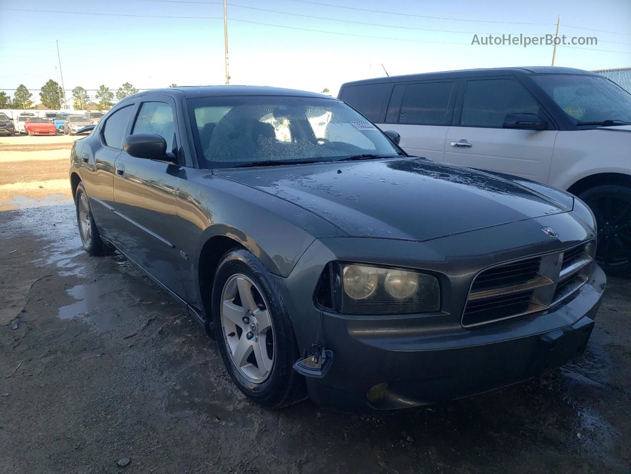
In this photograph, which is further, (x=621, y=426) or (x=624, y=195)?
(x=624, y=195)

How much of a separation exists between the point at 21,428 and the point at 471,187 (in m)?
2.55

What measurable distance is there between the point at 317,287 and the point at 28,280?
3.63m

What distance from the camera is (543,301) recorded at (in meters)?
2.11

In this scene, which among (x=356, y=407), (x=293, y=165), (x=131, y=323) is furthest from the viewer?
(x=131, y=323)

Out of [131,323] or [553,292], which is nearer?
[553,292]

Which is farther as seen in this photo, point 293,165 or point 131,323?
point 131,323

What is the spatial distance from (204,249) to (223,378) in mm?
747

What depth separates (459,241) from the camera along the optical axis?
1.99m

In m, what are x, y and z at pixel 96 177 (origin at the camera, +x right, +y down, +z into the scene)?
(-1.96, -0.54, 4.42)

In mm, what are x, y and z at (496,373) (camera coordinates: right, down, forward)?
(722, 545, 1964)

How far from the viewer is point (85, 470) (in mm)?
2076

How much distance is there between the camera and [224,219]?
245 cm

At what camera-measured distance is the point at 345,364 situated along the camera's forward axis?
1881 mm

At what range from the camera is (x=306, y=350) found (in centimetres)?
198

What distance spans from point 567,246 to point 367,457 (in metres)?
1.29

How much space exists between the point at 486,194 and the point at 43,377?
266cm

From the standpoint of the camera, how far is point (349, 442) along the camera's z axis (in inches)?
87.6

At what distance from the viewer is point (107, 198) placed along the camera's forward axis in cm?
417

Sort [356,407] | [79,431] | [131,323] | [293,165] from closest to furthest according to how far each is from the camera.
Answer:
[356,407] → [79,431] → [293,165] → [131,323]

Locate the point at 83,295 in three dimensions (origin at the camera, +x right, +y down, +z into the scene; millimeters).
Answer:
(-1935, 483, 4102)

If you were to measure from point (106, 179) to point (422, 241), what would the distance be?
3.13 metres

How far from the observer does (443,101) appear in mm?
5633
